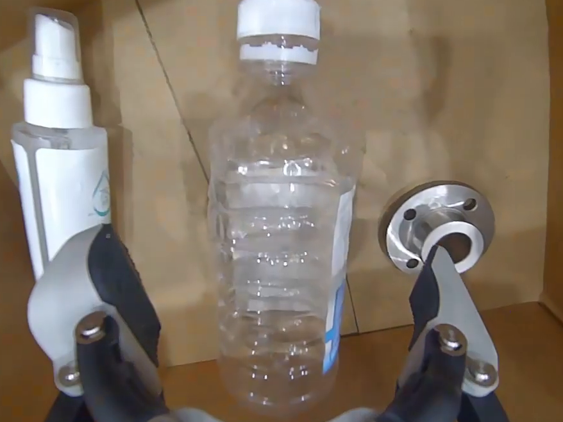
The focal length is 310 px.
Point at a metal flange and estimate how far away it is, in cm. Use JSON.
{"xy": [440, 229], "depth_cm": 15.6}
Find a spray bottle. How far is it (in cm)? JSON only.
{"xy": [61, 163], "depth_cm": 13.2}
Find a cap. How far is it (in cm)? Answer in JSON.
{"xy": [279, 30], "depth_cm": 10.4}
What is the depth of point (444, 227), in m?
0.156
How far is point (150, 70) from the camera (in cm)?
14.7
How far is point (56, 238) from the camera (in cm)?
14.5
